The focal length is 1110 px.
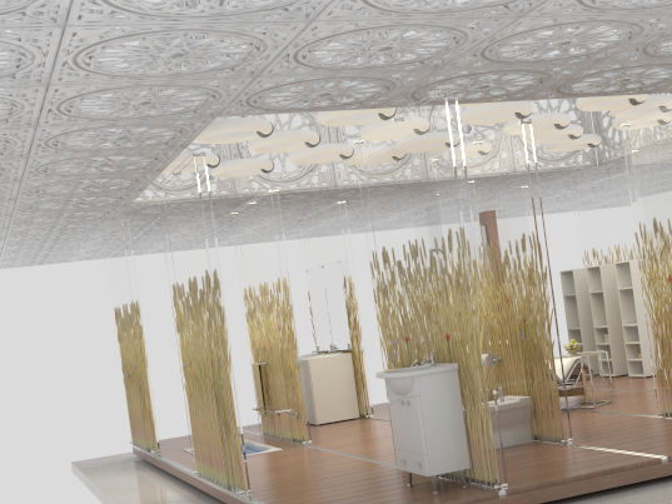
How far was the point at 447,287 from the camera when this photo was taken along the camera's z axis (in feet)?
24.1

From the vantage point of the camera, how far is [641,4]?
6.30m

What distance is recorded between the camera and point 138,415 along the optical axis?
43.0 ft

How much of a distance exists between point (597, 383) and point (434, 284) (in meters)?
6.74

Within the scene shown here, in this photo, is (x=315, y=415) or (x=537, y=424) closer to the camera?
(x=537, y=424)

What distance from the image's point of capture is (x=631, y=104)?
11.2 m

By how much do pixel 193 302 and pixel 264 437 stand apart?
12.9 feet

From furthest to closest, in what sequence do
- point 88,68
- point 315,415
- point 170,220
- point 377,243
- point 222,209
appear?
point 222,209
point 315,415
point 170,220
point 377,243
point 88,68

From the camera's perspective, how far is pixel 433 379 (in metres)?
7.28

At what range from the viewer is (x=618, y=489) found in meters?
7.30

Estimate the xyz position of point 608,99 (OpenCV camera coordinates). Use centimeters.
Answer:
(265, -149, 1070)

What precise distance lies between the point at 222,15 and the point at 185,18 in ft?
0.58

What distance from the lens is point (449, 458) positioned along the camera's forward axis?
7264mm

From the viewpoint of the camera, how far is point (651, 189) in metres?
9.27

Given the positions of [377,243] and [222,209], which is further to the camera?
[222,209]

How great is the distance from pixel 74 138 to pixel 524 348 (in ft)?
12.7

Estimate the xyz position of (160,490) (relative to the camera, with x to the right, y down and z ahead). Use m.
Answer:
(-1.65, 2.26, 10.58)

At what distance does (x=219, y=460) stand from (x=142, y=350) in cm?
384

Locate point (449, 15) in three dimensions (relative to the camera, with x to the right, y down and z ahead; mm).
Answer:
(624, -1287, 6105)

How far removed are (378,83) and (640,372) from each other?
757 centimetres

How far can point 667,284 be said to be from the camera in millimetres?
9165

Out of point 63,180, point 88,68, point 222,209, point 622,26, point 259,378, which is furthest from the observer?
point 222,209
